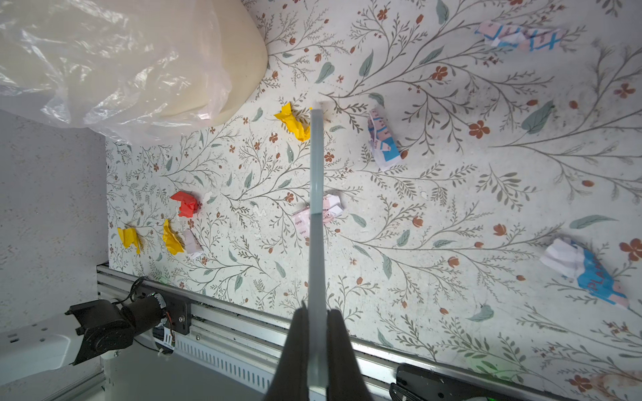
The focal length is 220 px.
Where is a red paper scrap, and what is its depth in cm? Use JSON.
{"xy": [188, 201], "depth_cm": 43.8}
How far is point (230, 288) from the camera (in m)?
0.418
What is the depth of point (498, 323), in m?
0.243
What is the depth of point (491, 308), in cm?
24.6
